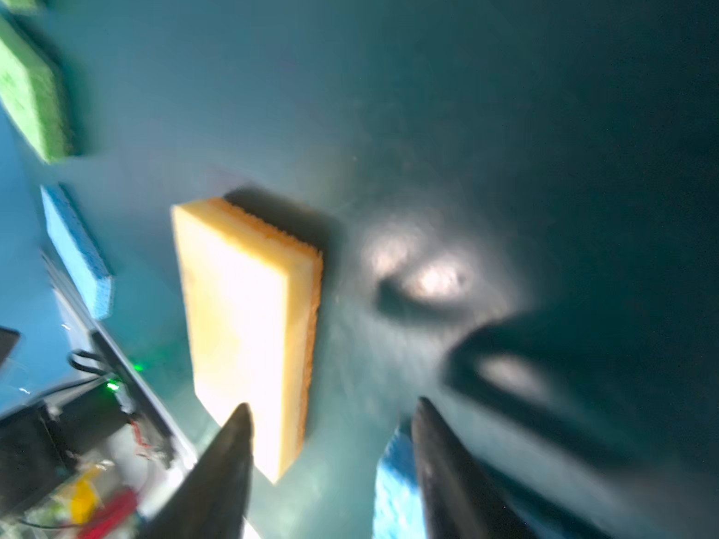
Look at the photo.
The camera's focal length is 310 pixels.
Q1. If a radar at the camera scanned the scene, which of the yellow foam sponge seen at x=249, y=272 or the blue sponge seen at x=92, y=278 would give the shorter echo delay?
[1] the blue sponge
[2] the yellow foam sponge
A1. [2] the yellow foam sponge

Q2. Should a person facing the camera turn right to look at the blue sponge seen at x=92, y=278?
[1] yes
[2] no
A2. [1] yes

Q3. If a cloth is pulled across the picture starting from the left edge, which gets covered first: the blue sponge seen at x=92, y=278 or the yellow foam sponge seen at x=249, y=272?
[1] the yellow foam sponge
[2] the blue sponge
A3. [2] the blue sponge

Q4. Suppose you skip the yellow foam sponge seen at x=249, y=272 except when it is nearer the camera than the blue sponge seen at x=92, y=278. Do you skip the yellow foam sponge seen at x=249, y=272?
[1] no
[2] yes
A4. [1] no

